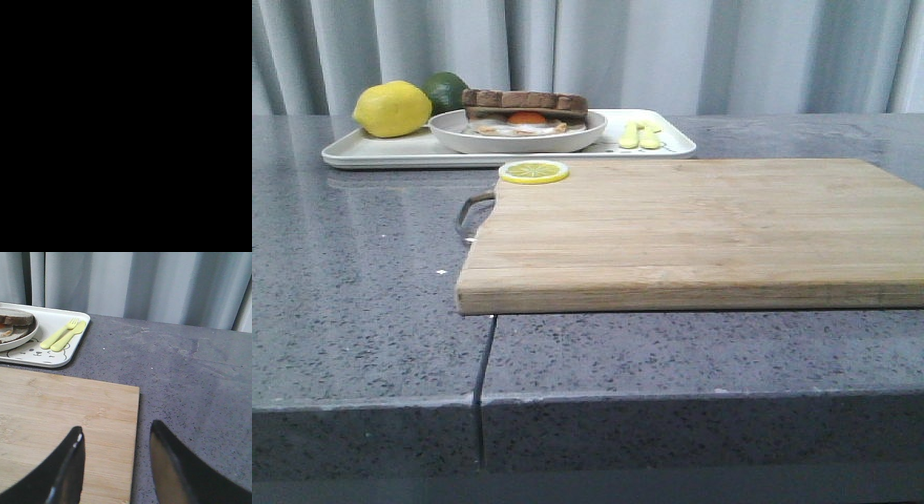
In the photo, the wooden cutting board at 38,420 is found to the left of the gripper.
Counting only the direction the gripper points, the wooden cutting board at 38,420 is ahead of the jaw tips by 0.204 m.
